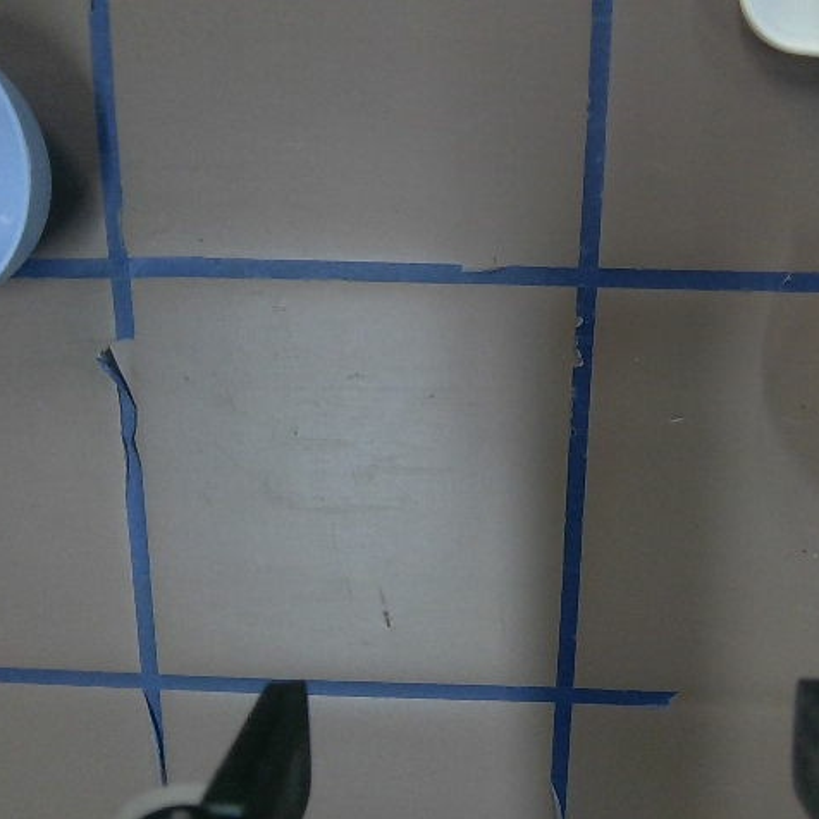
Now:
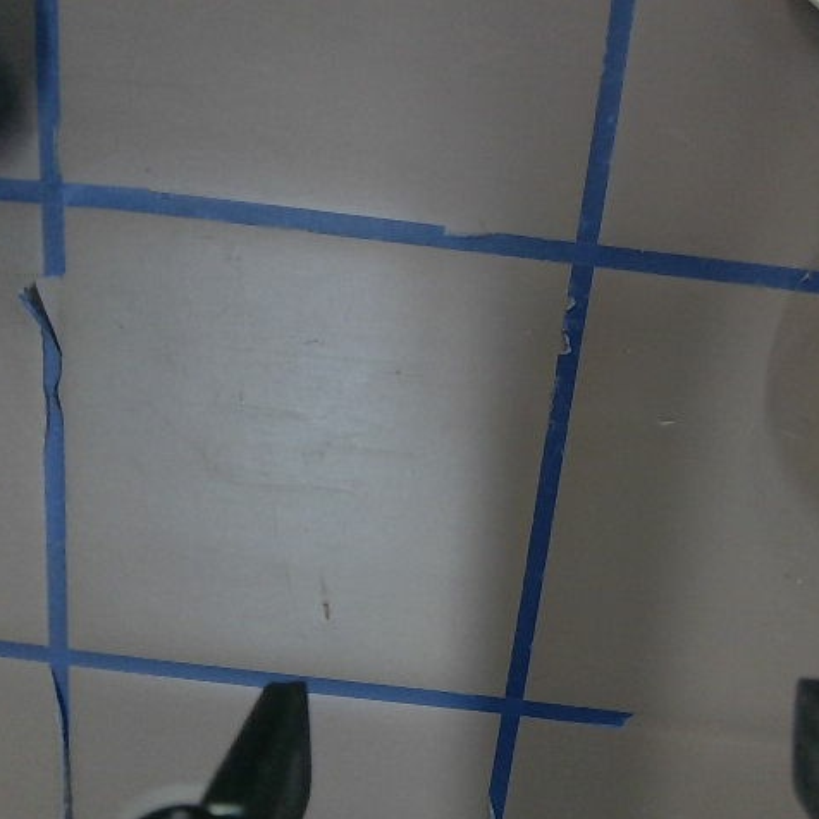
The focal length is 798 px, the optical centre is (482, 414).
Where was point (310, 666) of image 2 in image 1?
[377, 672]
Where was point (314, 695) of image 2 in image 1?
[380, 699]
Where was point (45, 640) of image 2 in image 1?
[138, 668]
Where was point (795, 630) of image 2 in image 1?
[816, 601]
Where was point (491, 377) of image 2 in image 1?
[515, 393]
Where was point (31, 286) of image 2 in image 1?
[107, 350]
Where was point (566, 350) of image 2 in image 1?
[580, 363]
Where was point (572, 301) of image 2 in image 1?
[580, 320]
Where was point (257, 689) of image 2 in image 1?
[328, 697]
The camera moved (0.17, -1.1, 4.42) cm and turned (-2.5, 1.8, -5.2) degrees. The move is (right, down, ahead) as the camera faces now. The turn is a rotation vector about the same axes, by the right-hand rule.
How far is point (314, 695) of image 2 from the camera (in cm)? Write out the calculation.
Same point in image 1: (380, 699)
Lens distortion: small
Without the rotation = (380, 699) rotated by (2.5, -1.8, 5.2) degrees = (332, 650)
Disparity in y = 650 − 695 = -45 px
Pixels from centre = 650 − 414 = 236 px
Depth = (focal length × move down − pixels from centre × move ahead) / disparity = (798 × (-1.1) − 236 × 4.42) / (-45) = (-877.8 − 1043.12) / (-45) = -1920.92 / (-45) = 42.7 cm
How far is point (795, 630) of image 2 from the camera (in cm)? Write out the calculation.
Same point in image 1: (816, 601)
Lens distortion: small
Without the rotation = (816, 601) rotated by (2.5, -1.8, 5.2) degrees = (768, 590)
Disparity in y = 590 − 630 = -40 px
Pixels from centre = 590 − 414 = 176 px
Depth = (focal length × move down − pixels from centre × move ahead) / disparity = (798 × (-1.1) − 176 × 4.42) / (-40) = (-877.8 − 777.92) / (-40) = -1655.72 / (-40) = 41.4 cm
